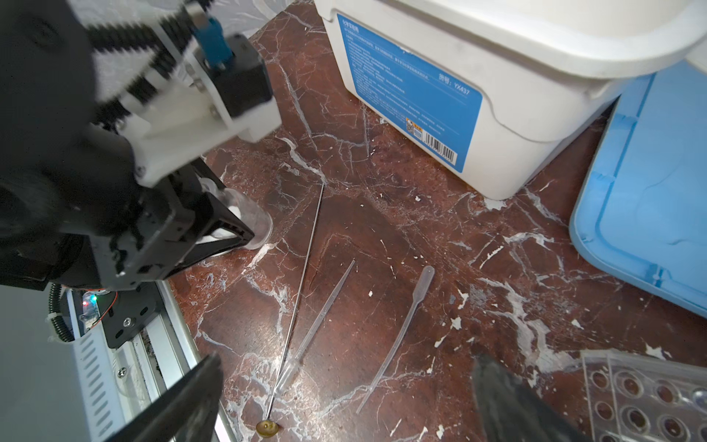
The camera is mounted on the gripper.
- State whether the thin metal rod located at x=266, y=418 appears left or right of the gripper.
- Left.
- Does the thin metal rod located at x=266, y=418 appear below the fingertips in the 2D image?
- Yes.
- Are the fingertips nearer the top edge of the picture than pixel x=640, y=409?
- Yes.
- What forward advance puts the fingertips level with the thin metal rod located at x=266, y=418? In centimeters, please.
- 7.2 centimeters.
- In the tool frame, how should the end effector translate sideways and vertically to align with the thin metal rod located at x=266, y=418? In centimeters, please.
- Left 7.1 centimeters / down 17.3 centimeters.
